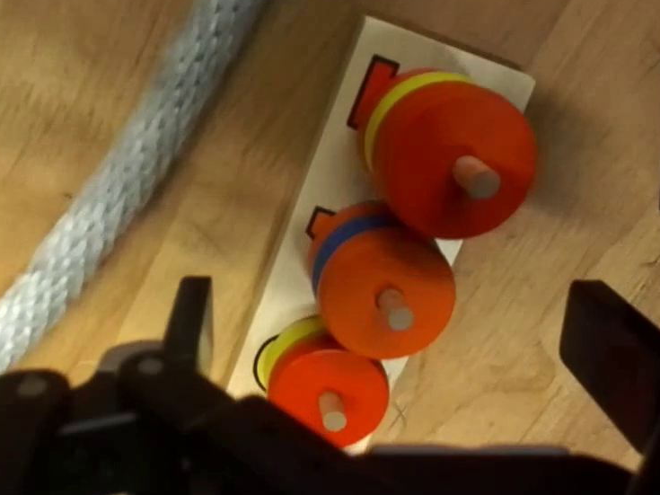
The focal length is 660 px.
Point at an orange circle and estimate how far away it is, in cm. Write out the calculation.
Position in the image: (454, 119)
Edges: (382, 124), (525, 195)
Size in pixels = √((525 - 382)² + (195 - 124)²) = 160 px
Real size ≈ 3.8 cm
Distance from the camera = focal length × real size / size in pixels = 660 × 3.8 / 160 = 15.7 cm
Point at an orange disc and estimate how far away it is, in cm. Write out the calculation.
Position in the image: (322, 373)
Edges: (282, 355), (380, 419)
Size in pixels = √((380 - 282)² + (419 - 355)²) = 117 px
Real size ≈ 3.6 cm
Distance from the camera = focal length × real size / size in pixels = 660 × 3.6 / 117 = 20.3 cm
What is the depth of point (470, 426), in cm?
24.4
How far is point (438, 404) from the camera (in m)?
0.240
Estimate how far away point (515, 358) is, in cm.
23.4
